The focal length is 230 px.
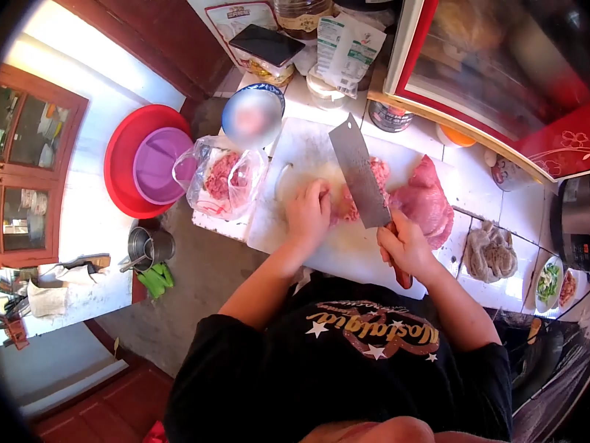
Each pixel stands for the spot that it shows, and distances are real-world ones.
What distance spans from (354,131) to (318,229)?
17.4cm

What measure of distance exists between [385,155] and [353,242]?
199 mm

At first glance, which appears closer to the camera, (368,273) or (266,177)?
(368,273)

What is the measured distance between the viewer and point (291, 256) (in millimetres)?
389

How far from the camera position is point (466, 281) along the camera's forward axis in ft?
1.32

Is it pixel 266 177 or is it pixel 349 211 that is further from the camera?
pixel 266 177

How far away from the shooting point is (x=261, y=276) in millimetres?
383

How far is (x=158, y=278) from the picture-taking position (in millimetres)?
1448

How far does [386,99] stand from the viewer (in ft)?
1.03

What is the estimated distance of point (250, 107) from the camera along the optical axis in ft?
1.52

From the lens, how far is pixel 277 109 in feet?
1.50

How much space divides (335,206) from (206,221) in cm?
30.5

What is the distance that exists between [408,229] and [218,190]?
390 mm

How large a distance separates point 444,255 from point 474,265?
0.301 ft

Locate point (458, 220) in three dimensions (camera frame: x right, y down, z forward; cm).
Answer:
(36.5, -0.2, 41.2)

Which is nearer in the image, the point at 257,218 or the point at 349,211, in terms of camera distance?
the point at 349,211

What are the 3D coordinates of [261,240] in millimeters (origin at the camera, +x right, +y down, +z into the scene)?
(-69, 39, 469)

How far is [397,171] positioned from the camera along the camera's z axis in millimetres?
426

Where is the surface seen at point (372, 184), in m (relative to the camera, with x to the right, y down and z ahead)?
(0.121, -0.058, 0.339)

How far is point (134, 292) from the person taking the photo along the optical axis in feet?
5.01

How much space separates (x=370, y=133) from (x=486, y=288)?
47.5 centimetres
